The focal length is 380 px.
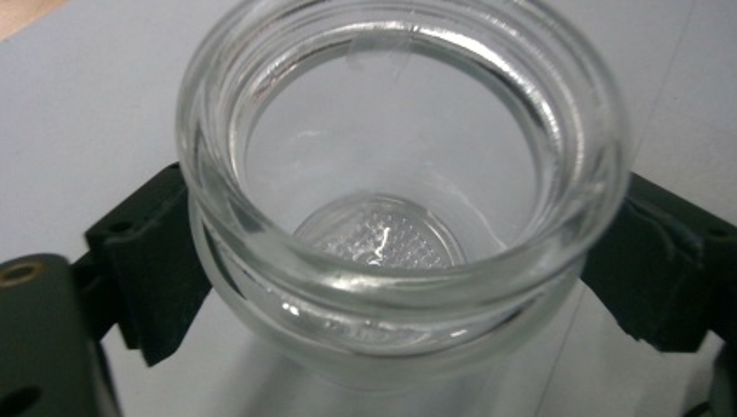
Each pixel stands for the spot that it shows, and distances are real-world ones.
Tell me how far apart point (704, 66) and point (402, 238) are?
19.9cm

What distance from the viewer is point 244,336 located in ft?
0.43

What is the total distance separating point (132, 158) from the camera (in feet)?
0.54

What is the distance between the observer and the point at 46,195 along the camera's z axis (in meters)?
0.15

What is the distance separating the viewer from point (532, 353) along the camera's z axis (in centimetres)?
13.2

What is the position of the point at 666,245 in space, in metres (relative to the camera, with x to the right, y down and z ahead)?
(0.053, 0.007, 0.066)

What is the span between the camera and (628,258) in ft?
0.24

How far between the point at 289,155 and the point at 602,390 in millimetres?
143

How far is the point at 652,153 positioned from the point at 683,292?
13.8cm

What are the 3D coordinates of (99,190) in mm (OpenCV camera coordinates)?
(-113, -8, 157)

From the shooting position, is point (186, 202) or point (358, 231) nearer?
point (186, 202)

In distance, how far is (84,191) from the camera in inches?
6.15

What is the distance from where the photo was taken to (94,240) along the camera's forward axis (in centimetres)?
6.4

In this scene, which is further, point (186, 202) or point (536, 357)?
point (536, 357)

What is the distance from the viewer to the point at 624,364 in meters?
0.13

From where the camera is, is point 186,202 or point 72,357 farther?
point 186,202

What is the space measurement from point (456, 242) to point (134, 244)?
0.10 m
